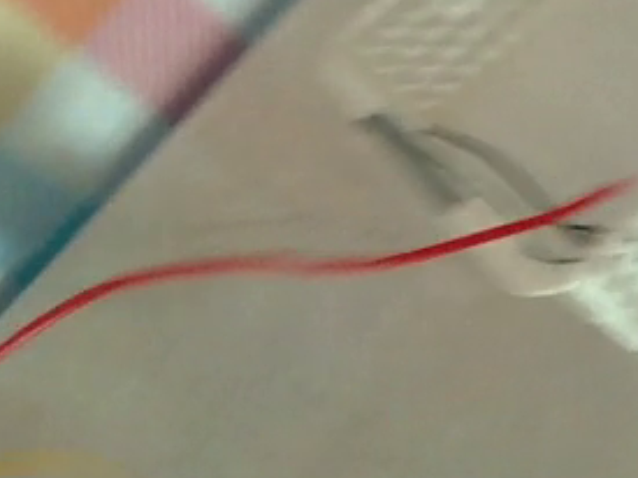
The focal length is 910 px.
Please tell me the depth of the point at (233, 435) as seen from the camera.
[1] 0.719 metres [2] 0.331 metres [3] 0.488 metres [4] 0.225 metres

[3]

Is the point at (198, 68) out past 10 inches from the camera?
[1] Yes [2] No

[1]

